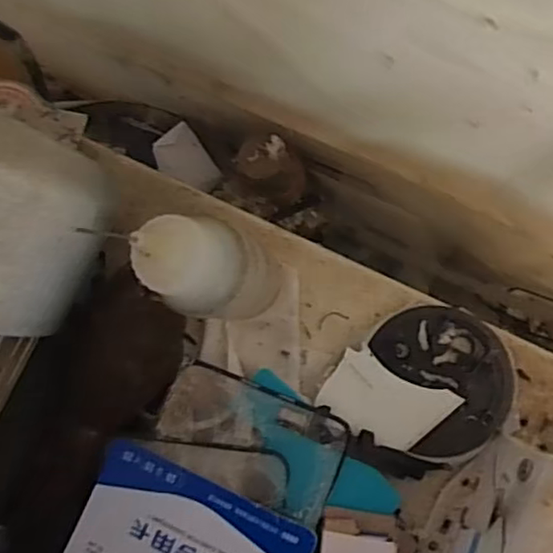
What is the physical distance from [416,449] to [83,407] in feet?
0.43

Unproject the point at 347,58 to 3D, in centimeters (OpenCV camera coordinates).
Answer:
(2.6, -8.0, 23.0)

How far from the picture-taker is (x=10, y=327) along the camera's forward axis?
0.18m

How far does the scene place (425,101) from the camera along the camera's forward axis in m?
0.23

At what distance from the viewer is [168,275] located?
0.596 feet

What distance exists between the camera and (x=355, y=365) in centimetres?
25.2

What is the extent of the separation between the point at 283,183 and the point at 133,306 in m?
0.15

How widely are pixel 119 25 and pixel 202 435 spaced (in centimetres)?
19.9

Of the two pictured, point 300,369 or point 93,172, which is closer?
point 93,172

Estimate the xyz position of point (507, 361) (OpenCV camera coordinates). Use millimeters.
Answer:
(90, 33, 249)

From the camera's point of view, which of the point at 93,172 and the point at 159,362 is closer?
the point at 93,172

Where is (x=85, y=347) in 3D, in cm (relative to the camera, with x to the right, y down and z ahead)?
(-7.4, 2.8, 24.5)

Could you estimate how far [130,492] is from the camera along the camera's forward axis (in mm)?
244

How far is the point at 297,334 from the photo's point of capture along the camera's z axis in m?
0.27

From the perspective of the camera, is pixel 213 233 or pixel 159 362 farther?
pixel 159 362

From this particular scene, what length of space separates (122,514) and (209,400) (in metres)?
0.05

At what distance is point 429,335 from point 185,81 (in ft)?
0.65

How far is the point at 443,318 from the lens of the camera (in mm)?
255

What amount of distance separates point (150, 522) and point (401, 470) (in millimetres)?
98

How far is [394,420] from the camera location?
9.80 inches

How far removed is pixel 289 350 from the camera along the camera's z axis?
267 mm
